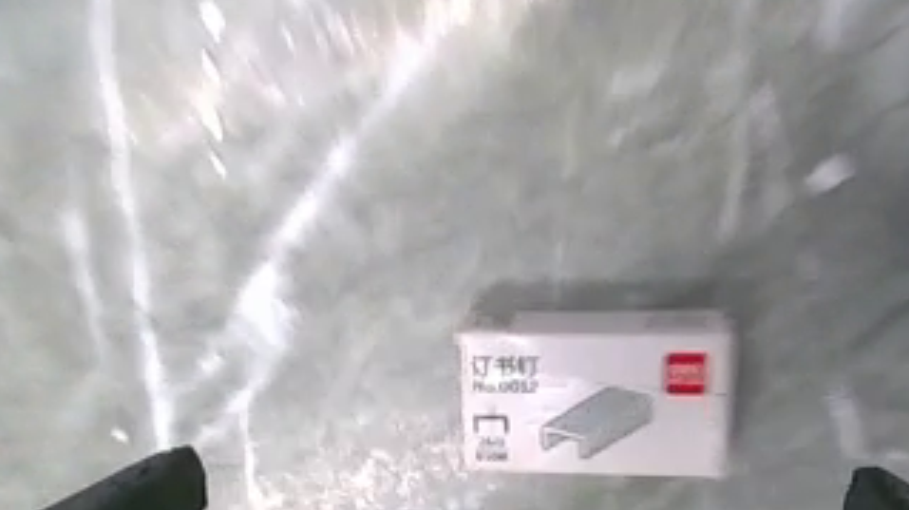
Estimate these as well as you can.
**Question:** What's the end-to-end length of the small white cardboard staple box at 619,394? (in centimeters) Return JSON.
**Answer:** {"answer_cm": 5.3}

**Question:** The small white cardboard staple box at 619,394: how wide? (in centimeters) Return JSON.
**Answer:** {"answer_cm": 3.2}

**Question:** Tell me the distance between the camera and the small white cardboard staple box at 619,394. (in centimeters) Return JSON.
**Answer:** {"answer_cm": 22.0}

